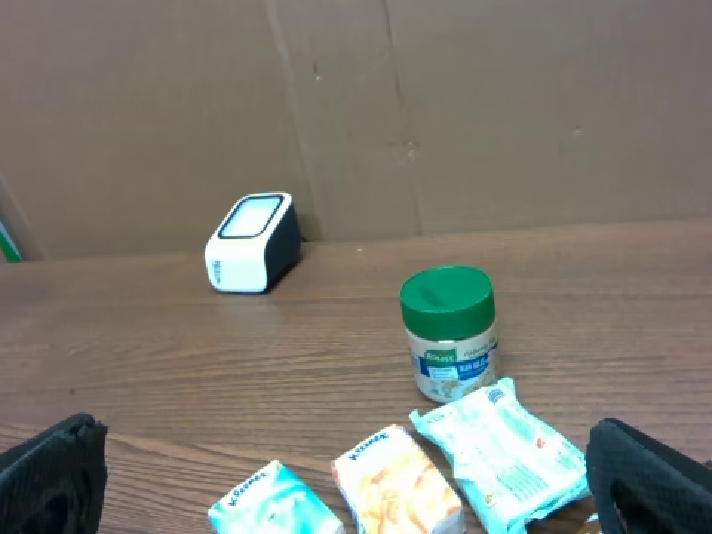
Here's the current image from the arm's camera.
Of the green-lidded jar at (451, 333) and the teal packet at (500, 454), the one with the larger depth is the green-lidded jar.
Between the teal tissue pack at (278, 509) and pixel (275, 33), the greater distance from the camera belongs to pixel (275, 33).
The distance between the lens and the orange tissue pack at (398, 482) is 27.1 cm.
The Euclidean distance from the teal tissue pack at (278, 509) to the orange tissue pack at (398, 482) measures 6.8 cm.
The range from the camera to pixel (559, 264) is 50.1 cm.
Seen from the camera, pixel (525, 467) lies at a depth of 25.7 cm.
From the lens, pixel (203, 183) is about 72.9 cm away.
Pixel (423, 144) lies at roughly 59.0 cm from the camera.
